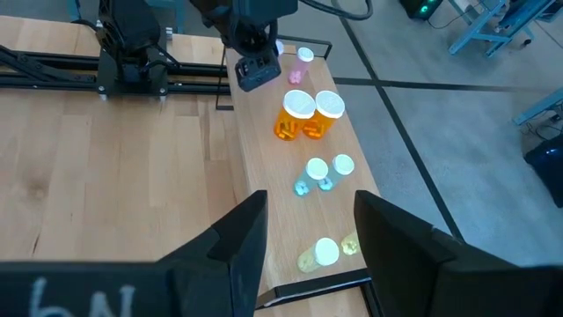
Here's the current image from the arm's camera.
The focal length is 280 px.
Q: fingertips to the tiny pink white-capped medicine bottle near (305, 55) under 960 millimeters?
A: Yep
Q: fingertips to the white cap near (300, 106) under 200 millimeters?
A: Nope
